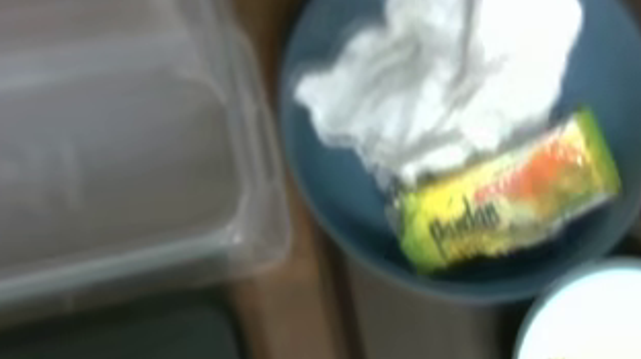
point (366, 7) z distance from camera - 38.3 cm
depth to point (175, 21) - 41.2 cm
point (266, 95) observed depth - 39.9 cm
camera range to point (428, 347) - 36.7 cm
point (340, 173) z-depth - 37.1 cm
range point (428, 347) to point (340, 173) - 10.9 cm
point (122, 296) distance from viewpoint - 37.7 cm
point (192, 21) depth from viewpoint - 41.1 cm
